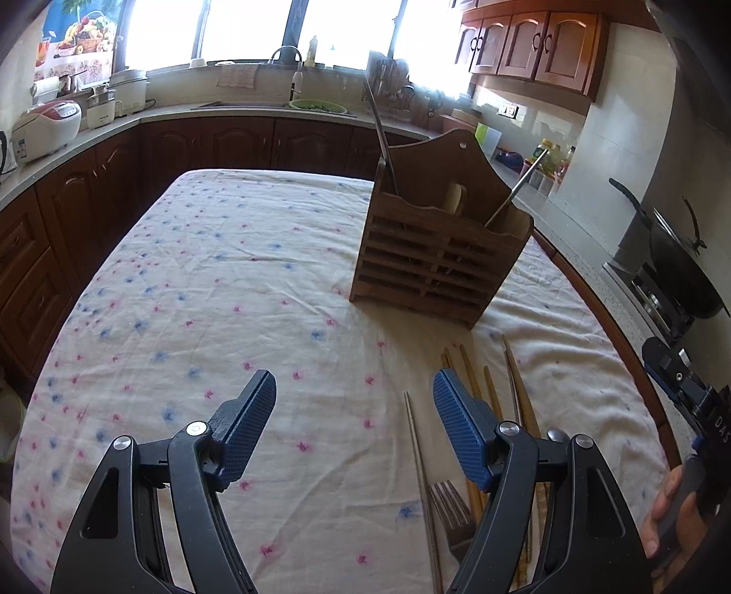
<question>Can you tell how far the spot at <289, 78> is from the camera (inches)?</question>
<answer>Around 50.0in</answer>
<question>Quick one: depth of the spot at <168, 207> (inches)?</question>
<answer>Around 14.1in</answer>
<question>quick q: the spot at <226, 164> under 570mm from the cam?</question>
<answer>No</answer>
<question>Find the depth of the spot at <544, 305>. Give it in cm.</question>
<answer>Around 36.4cm</answer>
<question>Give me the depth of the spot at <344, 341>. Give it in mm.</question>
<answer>Around 246mm</answer>
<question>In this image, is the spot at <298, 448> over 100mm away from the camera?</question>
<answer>Yes</answer>
